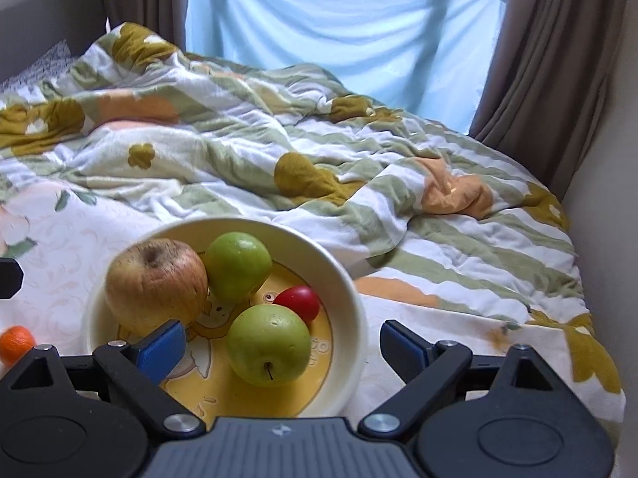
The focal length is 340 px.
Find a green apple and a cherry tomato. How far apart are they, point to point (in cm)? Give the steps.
Green apple: pixel (269, 341), depth ≈ 19.3 cm
Cherry tomato: pixel (299, 300), depth ≈ 24.3 cm
Gap in the image plane ≈ 2.6 cm
Depth gap = 24.3 - 19.3 = 5.0 cm
Straight-line distance = √(gap in the image plane² + depth gap²) = √(2.6² + 5.0²) = 5.6 cm
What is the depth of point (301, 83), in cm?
101.4
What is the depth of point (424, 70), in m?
1.13
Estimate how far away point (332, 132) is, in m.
0.88
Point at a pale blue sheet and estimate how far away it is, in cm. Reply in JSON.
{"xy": [408, 36], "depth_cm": 106.7}
